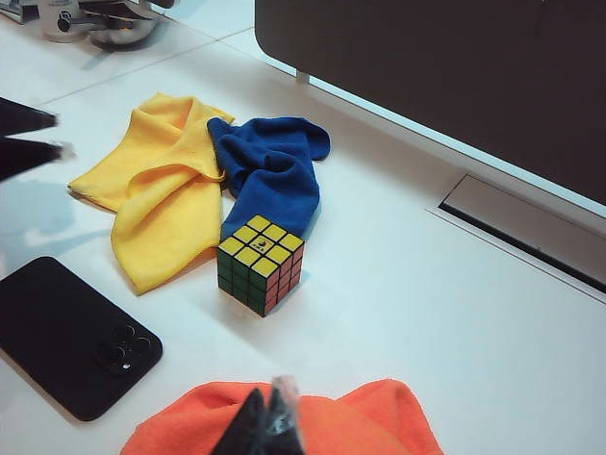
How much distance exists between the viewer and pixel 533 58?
502 millimetres

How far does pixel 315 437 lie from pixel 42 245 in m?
0.329

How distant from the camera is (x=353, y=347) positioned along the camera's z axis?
0.391m

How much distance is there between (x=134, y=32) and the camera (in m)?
0.735

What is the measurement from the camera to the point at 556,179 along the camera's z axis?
55.9cm

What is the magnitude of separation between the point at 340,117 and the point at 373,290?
1.072 feet

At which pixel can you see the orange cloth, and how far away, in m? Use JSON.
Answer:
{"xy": [380, 420], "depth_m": 0.320}

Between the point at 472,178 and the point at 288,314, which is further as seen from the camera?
the point at 472,178

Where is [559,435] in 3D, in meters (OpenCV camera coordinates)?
(0.208, 0.168, 0.353)

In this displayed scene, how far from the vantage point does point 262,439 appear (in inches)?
3.52

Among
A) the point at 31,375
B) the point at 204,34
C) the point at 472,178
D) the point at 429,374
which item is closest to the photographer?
the point at 31,375

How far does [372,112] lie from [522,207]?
268 millimetres

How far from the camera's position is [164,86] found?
68.2 centimetres

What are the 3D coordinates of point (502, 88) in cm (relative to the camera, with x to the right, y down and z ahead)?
(24.7, -17.1, 54.0)

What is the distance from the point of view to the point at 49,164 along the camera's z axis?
1.717ft

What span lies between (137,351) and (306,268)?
0.576ft

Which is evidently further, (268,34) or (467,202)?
(268,34)

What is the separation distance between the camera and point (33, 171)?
1.681ft
